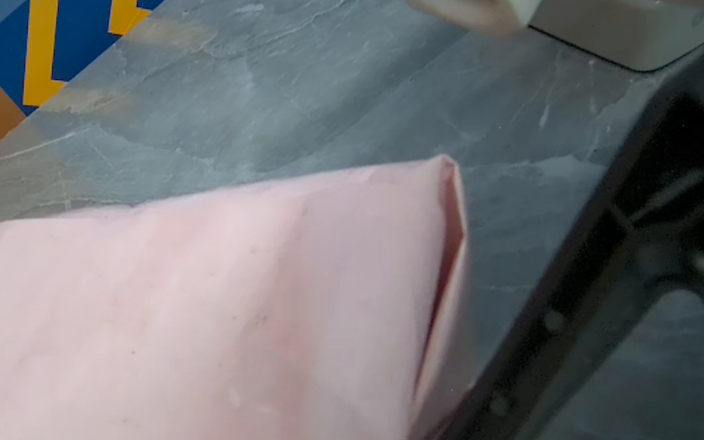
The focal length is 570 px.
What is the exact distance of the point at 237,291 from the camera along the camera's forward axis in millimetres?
115

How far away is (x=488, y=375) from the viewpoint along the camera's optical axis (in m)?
0.09

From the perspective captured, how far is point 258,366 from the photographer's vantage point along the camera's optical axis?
0.336 ft

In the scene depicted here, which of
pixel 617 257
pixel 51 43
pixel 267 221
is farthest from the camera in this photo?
pixel 51 43

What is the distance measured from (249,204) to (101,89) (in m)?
0.30

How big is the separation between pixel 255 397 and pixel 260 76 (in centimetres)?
24.6

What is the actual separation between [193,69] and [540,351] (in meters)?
0.31

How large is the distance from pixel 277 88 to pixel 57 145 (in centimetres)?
16.3

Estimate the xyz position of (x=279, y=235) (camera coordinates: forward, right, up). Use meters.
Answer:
(0.120, -0.016, -0.003)

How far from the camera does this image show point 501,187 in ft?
0.72

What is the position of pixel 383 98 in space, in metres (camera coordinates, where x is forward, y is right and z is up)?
(0.271, 0.011, 0.049)

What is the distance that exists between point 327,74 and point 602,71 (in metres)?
0.12

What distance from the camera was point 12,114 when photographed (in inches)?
15.96

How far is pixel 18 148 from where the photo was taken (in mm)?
376

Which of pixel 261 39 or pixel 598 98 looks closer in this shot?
pixel 598 98

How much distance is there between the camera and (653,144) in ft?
0.25

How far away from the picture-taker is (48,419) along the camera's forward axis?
11.2 cm

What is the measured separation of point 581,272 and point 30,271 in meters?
0.13

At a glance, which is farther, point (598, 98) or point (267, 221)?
point (598, 98)

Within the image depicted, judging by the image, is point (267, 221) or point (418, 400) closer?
point (418, 400)

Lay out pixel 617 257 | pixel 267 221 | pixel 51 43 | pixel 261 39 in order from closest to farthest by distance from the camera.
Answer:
pixel 617 257, pixel 267 221, pixel 261 39, pixel 51 43

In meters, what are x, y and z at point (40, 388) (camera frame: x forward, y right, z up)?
(0.118, -0.072, -0.036)

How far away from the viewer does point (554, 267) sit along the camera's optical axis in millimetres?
85
